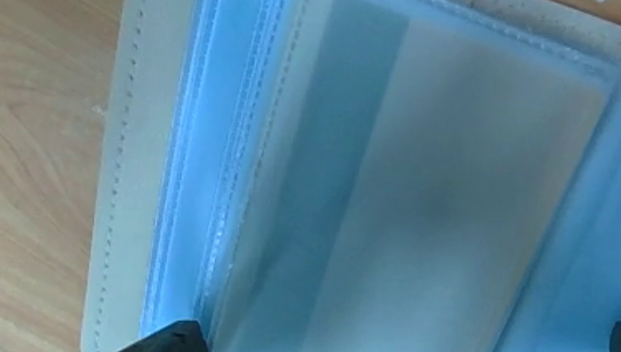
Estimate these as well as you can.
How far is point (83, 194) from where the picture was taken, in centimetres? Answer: About 15.5 centimetres from the camera.
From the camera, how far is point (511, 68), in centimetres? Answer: It's 12.4 centimetres away.
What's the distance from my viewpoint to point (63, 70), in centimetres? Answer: 14.7 centimetres.
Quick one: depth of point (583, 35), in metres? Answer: Estimated at 0.125 metres.
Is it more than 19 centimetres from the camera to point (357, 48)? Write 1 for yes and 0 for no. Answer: 0
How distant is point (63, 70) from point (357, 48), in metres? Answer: roughly 0.059 metres
